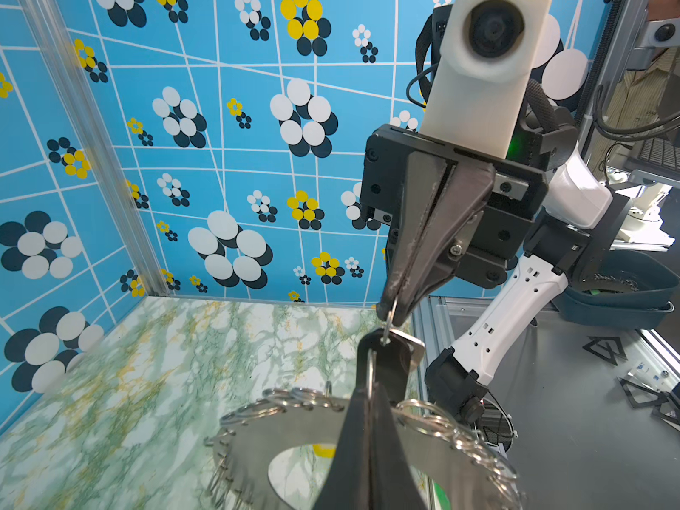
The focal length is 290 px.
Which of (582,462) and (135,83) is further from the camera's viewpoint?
(135,83)

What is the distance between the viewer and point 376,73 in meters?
0.520

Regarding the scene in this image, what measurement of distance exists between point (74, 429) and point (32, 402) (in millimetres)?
102

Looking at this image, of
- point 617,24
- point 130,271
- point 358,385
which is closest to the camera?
point 358,385

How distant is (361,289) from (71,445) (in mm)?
578

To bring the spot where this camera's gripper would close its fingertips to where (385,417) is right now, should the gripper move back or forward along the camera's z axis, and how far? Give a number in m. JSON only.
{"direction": "back", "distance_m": 0.018}

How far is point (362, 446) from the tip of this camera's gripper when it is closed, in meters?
0.027

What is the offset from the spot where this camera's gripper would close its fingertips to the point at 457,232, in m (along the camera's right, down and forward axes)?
(0.040, -0.054, 0.015)

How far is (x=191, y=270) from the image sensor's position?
2.772ft

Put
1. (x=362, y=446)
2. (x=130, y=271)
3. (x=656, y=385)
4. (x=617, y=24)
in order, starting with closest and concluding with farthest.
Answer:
(x=362, y=446)
(x=617, y=24)
(x=656, y=385)
(x=130, y=271)

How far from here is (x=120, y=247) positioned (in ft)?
2.542

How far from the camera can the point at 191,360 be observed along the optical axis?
57.3cm

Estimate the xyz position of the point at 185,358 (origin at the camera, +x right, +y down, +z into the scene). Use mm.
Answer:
(-284, 178, 577)

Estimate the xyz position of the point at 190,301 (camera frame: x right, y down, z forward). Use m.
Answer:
(-0.332, 0.093, 0.685)

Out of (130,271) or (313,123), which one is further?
(130,271)

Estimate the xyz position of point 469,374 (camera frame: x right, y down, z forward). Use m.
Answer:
(0.190, 0.161, 0.406)

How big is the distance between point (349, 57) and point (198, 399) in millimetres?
626

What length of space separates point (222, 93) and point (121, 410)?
0.558m

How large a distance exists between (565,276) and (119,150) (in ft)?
2.989

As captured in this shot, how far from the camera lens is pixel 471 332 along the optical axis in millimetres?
421

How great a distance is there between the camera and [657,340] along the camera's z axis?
55.8 centimetres

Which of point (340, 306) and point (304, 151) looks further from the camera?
point (340, 306)

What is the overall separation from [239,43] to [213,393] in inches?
23.28

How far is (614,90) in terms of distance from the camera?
45.3cm

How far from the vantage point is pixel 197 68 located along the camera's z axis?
0.565 metres

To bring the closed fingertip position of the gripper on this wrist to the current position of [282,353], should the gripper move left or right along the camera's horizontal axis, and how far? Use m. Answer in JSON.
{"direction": "left", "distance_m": 0.115}

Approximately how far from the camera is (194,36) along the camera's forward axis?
536mm
